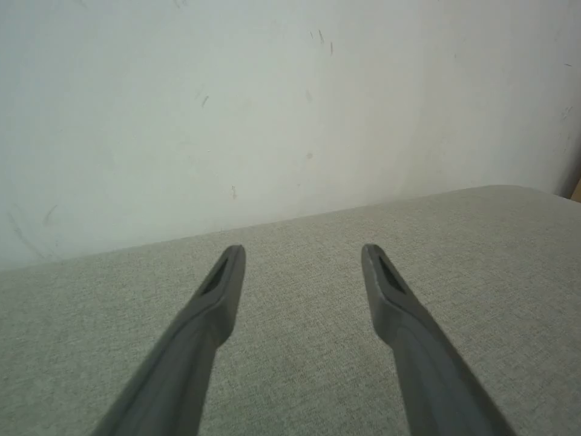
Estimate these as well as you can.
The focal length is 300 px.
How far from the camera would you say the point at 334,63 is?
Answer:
42.5 cm
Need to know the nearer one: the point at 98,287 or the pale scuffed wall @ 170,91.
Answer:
the point at 98,287
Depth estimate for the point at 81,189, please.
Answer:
37.9 cm
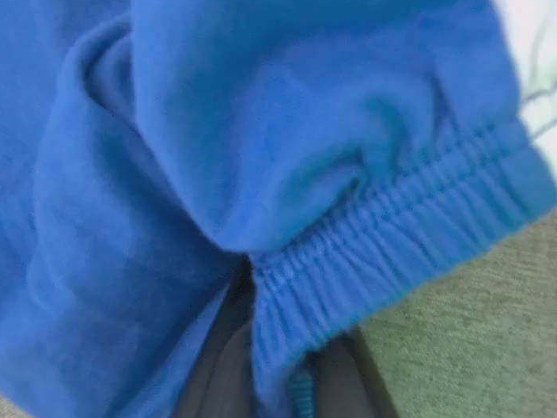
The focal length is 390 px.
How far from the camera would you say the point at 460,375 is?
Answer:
9.8 cm
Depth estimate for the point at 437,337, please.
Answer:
9.8 cm
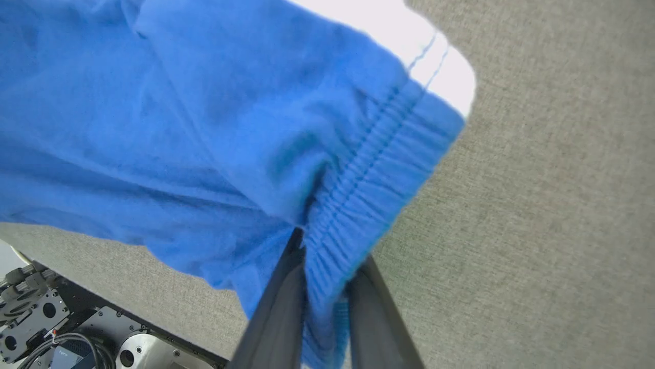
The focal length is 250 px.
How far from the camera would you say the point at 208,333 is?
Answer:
15.5 cm
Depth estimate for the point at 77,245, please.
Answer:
15.5 cm
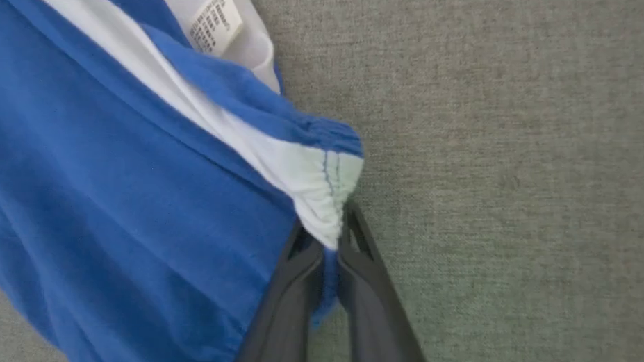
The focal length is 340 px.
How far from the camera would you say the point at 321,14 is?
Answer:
13.2 cm
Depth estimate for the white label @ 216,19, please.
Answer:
12.6 cm
